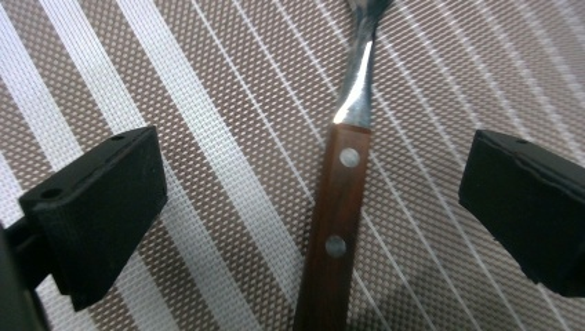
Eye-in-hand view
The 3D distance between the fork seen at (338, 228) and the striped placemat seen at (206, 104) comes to 2.3 inches.
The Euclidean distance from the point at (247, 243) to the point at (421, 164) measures 2.5 inches.
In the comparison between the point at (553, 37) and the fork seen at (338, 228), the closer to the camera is the fork seen at (338, 228).
